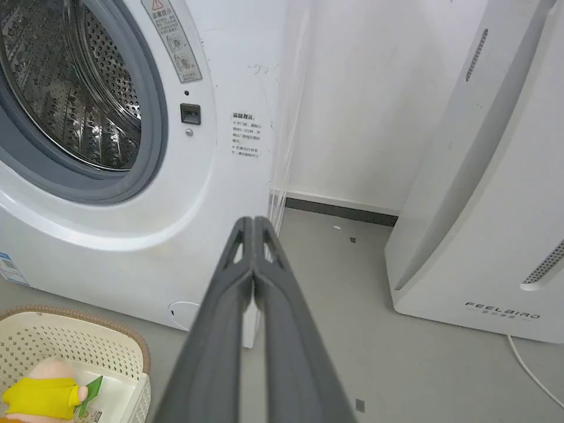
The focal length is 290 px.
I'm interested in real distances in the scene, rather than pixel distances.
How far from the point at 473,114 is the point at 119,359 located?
2.386 ft

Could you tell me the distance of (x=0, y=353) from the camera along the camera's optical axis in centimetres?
42.9

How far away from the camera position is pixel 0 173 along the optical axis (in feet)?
1.370

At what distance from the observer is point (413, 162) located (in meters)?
0.834

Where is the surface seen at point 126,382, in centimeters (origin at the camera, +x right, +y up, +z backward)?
(-28.9, -32.0, -50.3)

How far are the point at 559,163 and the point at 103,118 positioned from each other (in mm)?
867

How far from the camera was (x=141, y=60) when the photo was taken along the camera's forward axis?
283mm

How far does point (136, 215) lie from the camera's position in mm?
424

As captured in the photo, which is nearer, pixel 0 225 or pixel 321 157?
pixel 0 225

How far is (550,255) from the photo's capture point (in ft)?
1.737

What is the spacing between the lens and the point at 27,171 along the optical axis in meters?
0.406

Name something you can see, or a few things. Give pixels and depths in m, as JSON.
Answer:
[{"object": "basket", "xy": [14, 347], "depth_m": 0.452}, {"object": "plush toy", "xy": [44, 394], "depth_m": 0.399}]

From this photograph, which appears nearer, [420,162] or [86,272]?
[86,272]

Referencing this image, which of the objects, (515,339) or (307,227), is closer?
(515,339)

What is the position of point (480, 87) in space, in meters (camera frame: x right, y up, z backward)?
(0.305, 0.191, -0.470)

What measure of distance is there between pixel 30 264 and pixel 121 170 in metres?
0.304

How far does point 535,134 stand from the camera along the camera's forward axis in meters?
0.411

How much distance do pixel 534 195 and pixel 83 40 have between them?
3.003ft
